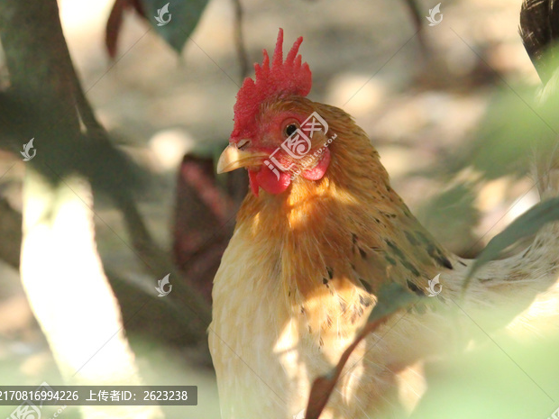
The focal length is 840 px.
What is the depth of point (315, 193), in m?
0.29
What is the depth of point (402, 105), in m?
0.37
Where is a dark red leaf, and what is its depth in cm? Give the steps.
Pixel: (204, 219)
Edge pixels: (197, 287), (211, 158)
Apparent span = sqrt((211 - 197)^2 + (287 - 158)^2) = 130 px
Physical span: about 5.7 cm
Depth = focal length * physical span / apparent span = 840 * 5.7 / 130 = 36.8 cm
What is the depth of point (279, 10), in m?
0.35
